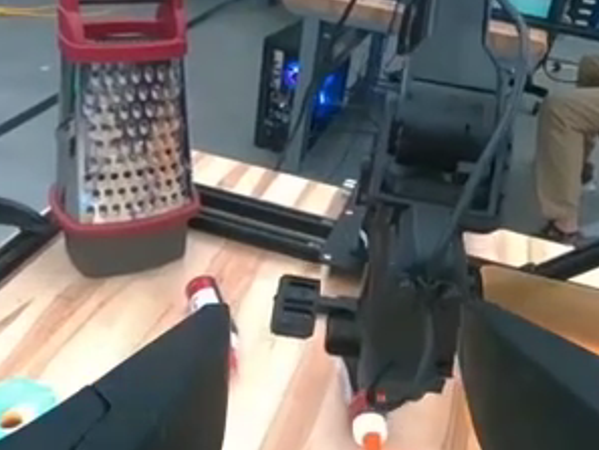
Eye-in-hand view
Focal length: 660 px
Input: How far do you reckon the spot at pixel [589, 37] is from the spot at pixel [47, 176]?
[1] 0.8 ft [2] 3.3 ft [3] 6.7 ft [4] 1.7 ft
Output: 3
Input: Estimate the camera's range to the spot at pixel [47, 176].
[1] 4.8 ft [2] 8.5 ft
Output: 2
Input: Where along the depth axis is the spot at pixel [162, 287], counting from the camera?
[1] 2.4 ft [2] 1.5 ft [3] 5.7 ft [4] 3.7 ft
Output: 1
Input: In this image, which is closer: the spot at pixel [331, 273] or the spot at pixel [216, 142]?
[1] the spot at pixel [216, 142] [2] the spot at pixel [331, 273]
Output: 2
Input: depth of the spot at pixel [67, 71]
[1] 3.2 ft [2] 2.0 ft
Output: 2
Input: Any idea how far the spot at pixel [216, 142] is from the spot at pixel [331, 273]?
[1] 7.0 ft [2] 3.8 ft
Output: 1
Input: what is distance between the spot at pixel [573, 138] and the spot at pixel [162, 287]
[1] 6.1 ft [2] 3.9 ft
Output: 1
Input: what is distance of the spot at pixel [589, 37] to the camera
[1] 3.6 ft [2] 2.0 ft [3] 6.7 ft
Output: 3
